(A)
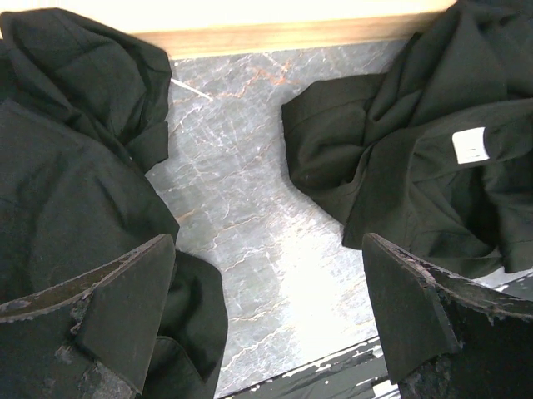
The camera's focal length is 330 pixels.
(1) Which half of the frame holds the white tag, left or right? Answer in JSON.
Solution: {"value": "right"}
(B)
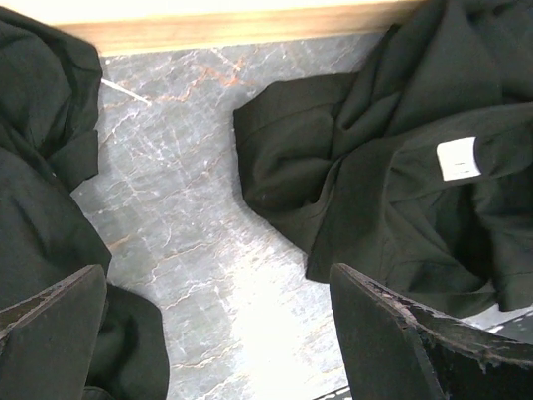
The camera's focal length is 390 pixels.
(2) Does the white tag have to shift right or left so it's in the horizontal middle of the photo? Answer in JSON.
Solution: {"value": "left"}
